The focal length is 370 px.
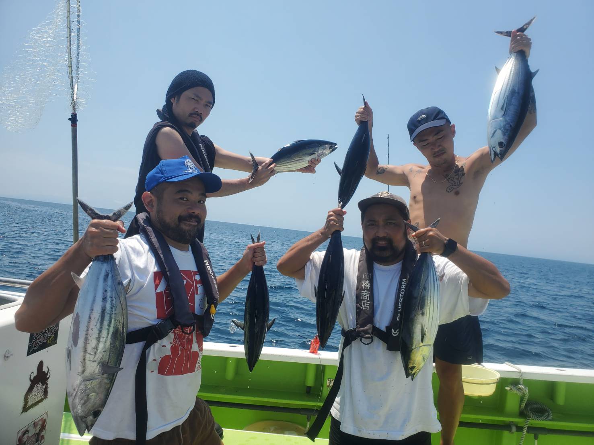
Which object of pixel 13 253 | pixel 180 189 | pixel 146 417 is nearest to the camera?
pixel 146 417

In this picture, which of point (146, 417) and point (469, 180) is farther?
point (469, 180)

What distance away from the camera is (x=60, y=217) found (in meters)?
66.6

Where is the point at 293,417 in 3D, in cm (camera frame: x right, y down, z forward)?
(-4, 221, 417)

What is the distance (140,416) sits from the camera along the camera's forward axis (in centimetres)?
177

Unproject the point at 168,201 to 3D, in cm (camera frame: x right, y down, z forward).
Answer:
(-76, -13, 216)

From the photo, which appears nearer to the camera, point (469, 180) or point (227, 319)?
point (469, 180)

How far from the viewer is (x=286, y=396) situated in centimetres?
418

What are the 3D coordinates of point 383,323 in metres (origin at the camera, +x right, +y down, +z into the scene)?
(0.56, 0.66, 2.39)

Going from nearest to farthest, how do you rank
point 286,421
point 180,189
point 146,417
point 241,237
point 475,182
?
point 146,417, point 180,189, point 475,182, point 286,421, point 241,237

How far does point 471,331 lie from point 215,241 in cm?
4259

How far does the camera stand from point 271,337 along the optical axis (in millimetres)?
9680

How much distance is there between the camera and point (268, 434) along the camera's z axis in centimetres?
351

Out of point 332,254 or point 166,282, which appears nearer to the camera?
point 166,282

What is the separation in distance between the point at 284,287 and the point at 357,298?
15879 mm

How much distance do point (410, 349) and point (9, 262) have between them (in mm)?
18254

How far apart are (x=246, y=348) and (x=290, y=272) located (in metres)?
0.59

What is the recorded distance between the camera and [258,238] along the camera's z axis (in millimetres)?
2604

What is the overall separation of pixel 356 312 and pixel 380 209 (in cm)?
74

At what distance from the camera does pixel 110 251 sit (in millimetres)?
1729

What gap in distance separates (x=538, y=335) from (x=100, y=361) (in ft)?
55.9

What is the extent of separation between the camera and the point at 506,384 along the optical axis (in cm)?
416

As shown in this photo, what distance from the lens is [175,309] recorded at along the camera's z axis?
76.1 inches
